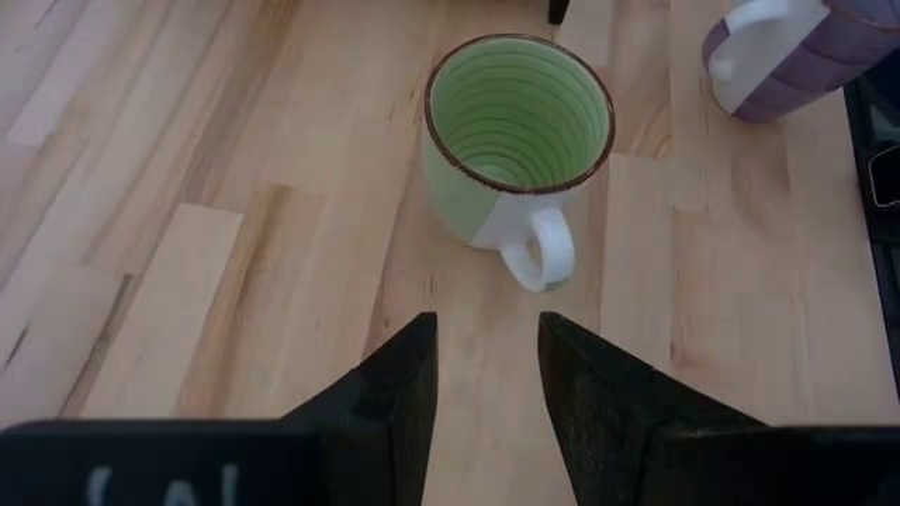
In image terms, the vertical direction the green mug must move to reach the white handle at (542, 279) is down.
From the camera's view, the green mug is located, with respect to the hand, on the right.
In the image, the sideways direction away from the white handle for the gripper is left.
